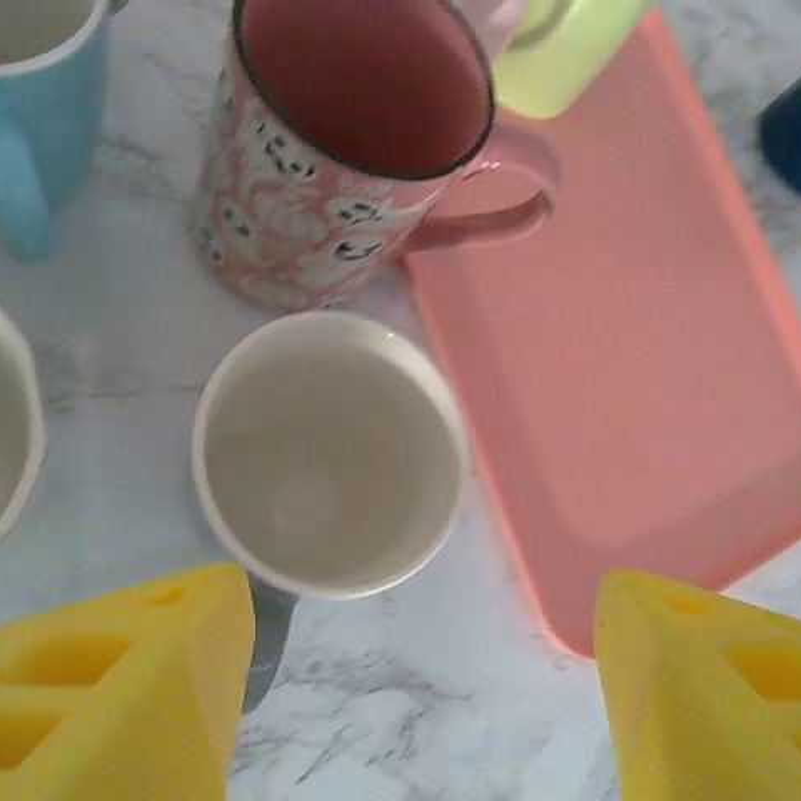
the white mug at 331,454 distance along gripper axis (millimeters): 153
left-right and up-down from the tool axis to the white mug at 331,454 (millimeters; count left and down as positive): [+40, +80]
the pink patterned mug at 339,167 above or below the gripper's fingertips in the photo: above
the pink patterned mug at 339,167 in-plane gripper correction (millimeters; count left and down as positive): [+27, -37]
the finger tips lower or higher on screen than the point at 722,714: higher
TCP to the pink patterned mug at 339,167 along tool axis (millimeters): 130
